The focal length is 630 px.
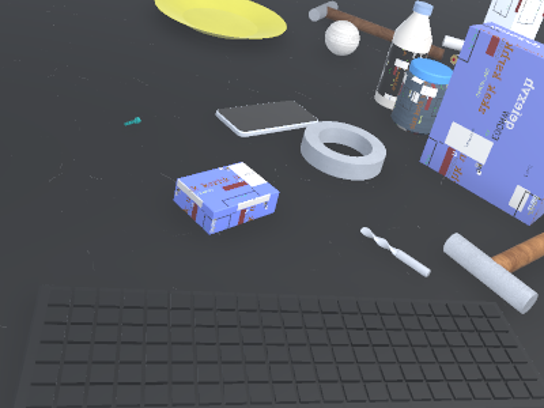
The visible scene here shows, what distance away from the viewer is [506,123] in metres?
0.786

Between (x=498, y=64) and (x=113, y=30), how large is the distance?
630 mm

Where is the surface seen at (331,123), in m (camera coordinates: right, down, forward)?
(0.084, -0.116, 0.884)

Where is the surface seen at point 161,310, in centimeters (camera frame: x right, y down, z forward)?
(-9.0, 8.6, 53.8)

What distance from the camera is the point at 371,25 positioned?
1335mm

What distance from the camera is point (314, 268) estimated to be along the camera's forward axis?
65.0 cm

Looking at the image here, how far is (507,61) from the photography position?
0.760 meters

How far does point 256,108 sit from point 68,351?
0.503 meters

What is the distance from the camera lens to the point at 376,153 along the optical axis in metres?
0.837

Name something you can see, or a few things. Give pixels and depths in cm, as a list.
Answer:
- box (513,119): 77.8 cm
- ball (342,37): 115.0 cm

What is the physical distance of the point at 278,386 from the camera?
19.57 inches

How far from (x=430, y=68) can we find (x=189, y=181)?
1.480 ft

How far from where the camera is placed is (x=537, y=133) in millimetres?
762

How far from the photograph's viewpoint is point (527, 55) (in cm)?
74.1
